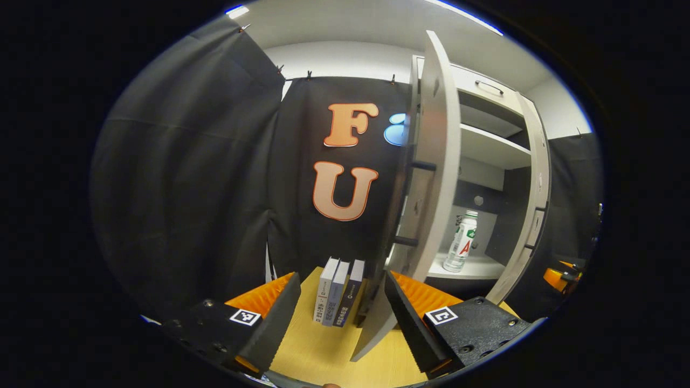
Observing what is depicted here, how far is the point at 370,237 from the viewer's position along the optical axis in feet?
2.736

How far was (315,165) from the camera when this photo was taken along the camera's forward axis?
0.876 meters

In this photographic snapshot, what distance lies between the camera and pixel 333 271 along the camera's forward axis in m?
0.462

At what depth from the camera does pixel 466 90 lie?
13.17 inches

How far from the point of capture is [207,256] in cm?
53.2

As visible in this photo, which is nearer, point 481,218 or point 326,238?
point 481,218

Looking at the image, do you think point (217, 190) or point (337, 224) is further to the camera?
point (337, 224)

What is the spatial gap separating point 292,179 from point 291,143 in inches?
9.18

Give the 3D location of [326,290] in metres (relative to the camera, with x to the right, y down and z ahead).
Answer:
(-0.048, 0.296, 0.418)

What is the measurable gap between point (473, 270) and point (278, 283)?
22.09 inches

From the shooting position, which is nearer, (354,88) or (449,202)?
(449,202)

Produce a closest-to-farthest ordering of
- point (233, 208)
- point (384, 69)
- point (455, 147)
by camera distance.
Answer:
point (455, 147)
point (233, 208)
point (384, 69)

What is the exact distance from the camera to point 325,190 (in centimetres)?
86.9

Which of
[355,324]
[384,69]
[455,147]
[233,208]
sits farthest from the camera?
[384,69]

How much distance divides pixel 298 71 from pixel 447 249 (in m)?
1.548

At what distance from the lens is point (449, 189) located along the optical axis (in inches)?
5.63

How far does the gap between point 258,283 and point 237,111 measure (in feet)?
3.444

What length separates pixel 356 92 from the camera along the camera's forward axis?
86.2 centimetres

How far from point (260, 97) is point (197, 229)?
0.779 metres

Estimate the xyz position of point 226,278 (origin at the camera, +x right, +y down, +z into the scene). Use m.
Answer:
(-0.588, 0.463, 0.622)

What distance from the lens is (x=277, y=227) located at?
0.894 m

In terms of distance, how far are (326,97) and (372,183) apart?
2.199ft

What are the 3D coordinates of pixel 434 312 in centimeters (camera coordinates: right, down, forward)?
(5.0, 7.1, 6.4)
